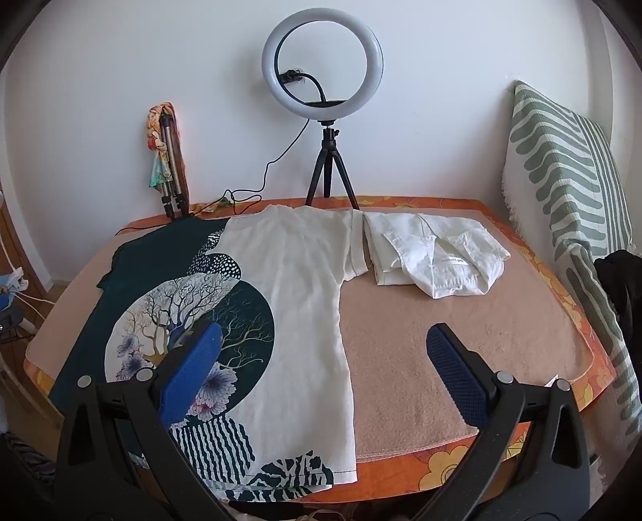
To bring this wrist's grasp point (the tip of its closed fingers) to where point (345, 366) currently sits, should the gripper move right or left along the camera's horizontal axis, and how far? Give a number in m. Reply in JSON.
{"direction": "right", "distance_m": 0.024}

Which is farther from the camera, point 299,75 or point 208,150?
point 208,150

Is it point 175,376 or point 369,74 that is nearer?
point 175,376

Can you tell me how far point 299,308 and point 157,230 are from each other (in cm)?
48.1

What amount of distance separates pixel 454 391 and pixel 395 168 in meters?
0.630

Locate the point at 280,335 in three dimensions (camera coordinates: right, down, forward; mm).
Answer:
(-53, 103, 297)

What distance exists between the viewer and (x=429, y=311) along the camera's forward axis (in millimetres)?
314

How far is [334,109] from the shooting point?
0.435 m

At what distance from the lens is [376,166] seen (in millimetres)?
618

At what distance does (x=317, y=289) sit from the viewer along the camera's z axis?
36.5 centimetres

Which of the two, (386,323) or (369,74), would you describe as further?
(369,74)

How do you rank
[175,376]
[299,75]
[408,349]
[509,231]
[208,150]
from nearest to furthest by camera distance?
1. [175,376]
2. [408,349]
3. [299,75]
4. [509,231]
5. [208,150]

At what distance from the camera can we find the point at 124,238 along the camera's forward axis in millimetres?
573

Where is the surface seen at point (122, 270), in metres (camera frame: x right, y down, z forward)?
(-0.437, 0.037, 0.411)

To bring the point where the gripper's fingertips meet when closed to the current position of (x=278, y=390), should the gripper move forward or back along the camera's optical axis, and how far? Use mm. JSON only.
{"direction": "forward", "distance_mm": 106}

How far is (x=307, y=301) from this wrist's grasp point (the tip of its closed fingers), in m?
0.219

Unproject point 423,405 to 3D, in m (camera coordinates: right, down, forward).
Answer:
(0.106, 0.160, 0.209)

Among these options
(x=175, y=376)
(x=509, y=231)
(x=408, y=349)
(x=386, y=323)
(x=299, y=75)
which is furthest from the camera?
(x=509, y=231)

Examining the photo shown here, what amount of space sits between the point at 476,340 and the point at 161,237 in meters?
0.666

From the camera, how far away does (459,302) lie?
0.321 m

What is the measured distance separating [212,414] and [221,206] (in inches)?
21.84

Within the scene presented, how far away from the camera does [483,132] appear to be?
53.3cm

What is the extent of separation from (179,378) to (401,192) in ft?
2.248

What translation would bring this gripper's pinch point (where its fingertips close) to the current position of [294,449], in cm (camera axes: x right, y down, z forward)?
(-2.8, 15.0, 5.1)

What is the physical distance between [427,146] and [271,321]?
1.893ft

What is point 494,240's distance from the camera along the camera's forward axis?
35.9 centimetres

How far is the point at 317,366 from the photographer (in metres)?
0.259
